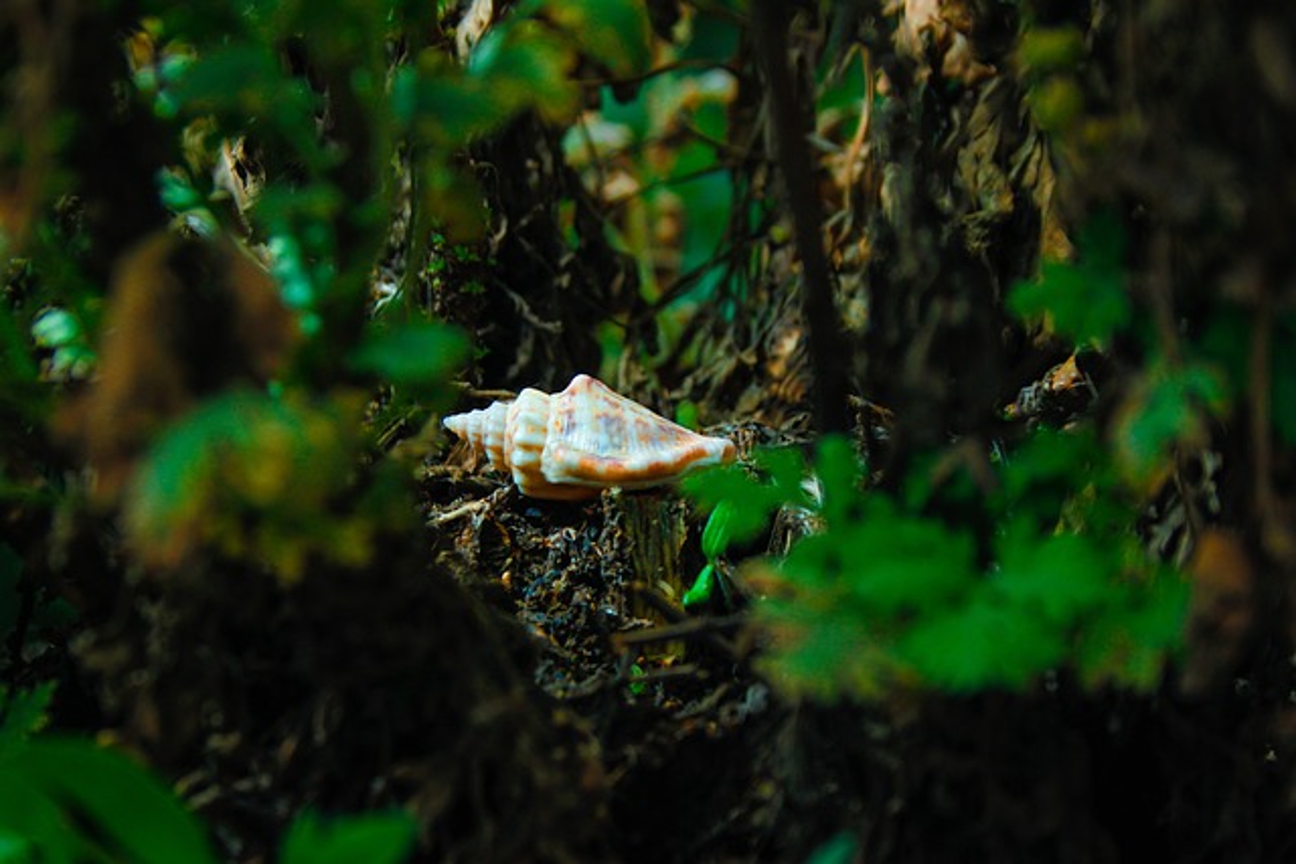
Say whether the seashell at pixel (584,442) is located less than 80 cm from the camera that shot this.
Yes
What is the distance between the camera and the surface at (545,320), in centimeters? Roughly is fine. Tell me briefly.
Estimated at 58 cm.
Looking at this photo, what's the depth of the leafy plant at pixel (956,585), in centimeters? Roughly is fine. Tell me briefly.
34 cm.
